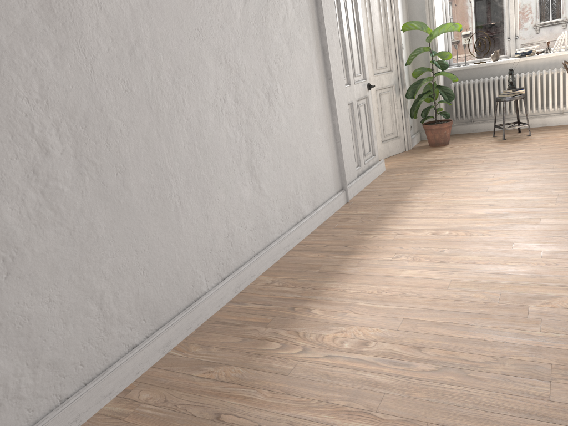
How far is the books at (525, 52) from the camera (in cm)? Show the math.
Edges: (515, 53), (536, 50)
Physical size ≈ 27.9 cm
Size in the image = √((536 - 515)² + (53 - 50)²) = 21 px
Focal length ≈ 490 px
Depth = focal length · physical size / size in the image = 490 · 27.9 / 21 = 651.0 cm
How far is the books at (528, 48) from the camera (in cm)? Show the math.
Edges: (515, 50), (537, 47)
Physical size ≈ 28.8 cm
Size in the image = √((537 - 515)² + (50 - 47)²) = 22 px
Depth = focal length · physical size / size in the image = 490 · 28.8 / 22 = 641.5 cm
